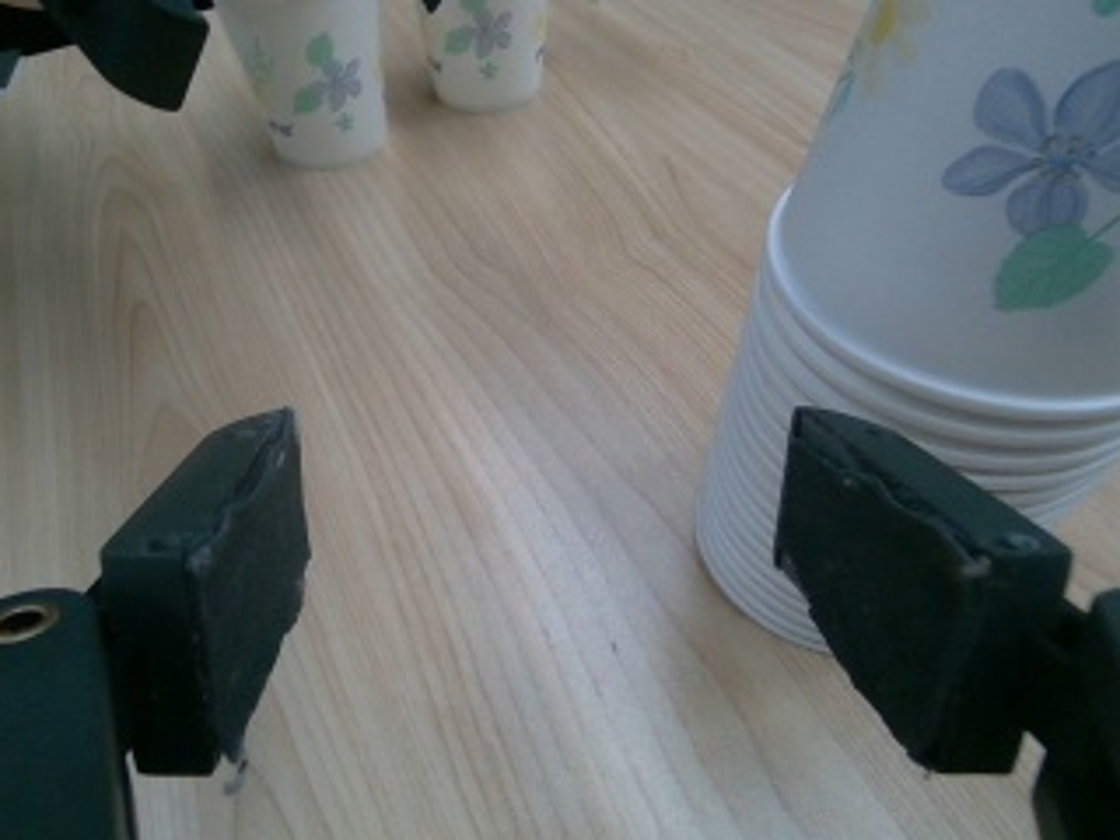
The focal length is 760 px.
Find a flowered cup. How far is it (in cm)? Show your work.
Pixel: (306, 43)
Endpoints: (253, 84), (383, 84)
Size in the image = 383 - 253 = 130 px
Physical size ≈ 5.4 cm
Distance from the camera = focal length * physical size / size in the image = 760 * 5.4 / 130 = 31.6 cm
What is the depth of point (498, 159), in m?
0.338
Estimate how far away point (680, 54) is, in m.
0.386
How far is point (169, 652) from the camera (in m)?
0.069
